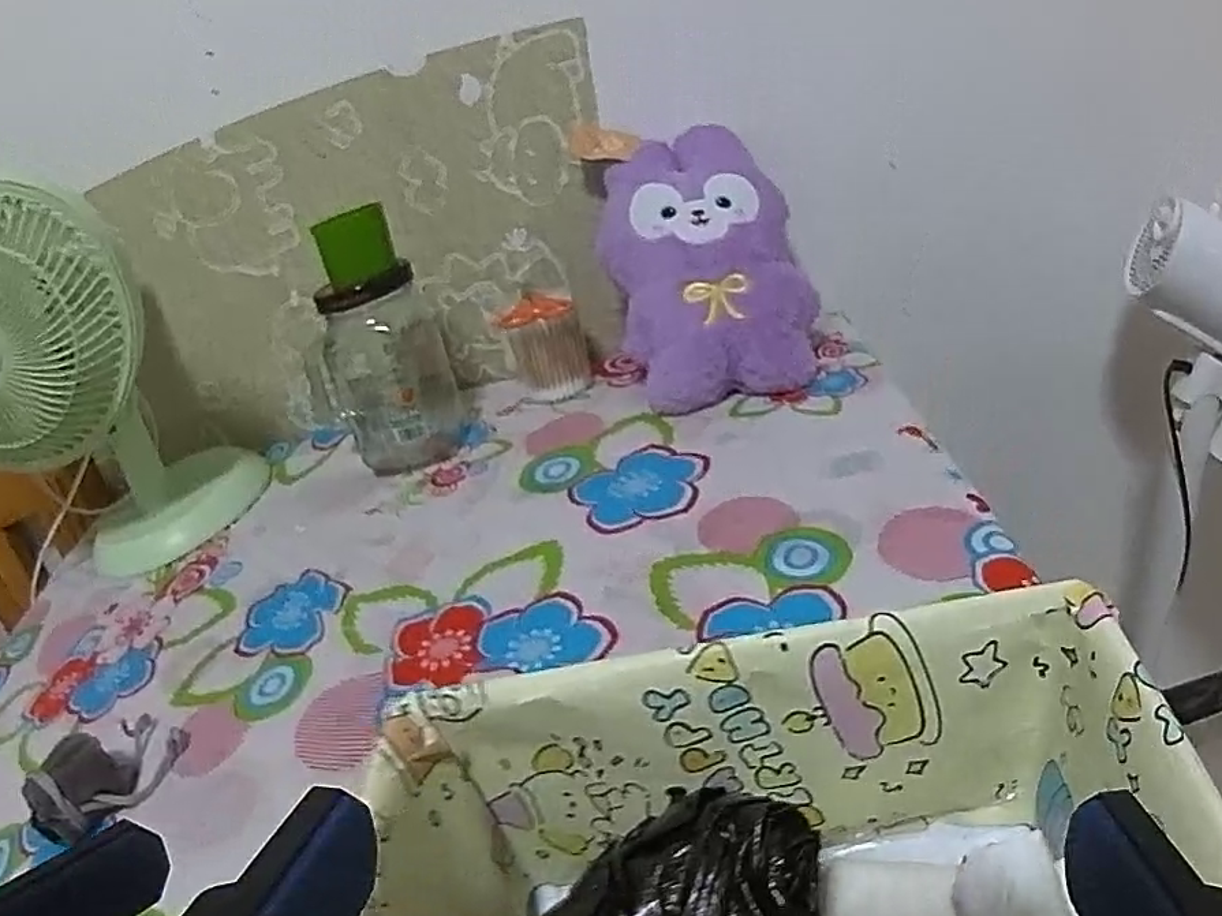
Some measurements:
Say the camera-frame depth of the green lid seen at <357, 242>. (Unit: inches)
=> 19.3
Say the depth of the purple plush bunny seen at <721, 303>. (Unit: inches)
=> 21.2
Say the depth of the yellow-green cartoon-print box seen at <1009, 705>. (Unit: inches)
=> 8.9
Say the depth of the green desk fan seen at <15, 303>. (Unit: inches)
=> 14.5
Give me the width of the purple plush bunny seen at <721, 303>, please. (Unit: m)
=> 0.117
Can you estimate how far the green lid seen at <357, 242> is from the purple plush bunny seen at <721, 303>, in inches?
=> 9.8
